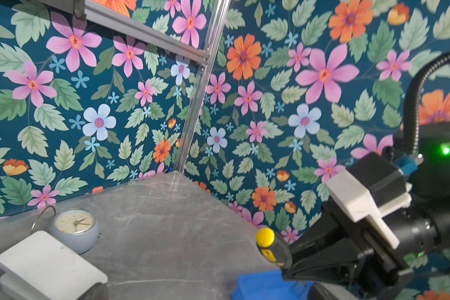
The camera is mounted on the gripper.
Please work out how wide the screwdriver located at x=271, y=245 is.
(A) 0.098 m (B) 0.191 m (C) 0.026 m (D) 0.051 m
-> (C) 0.026 m
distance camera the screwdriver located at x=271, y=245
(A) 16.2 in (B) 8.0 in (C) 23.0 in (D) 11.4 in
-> (B) 8.0 in
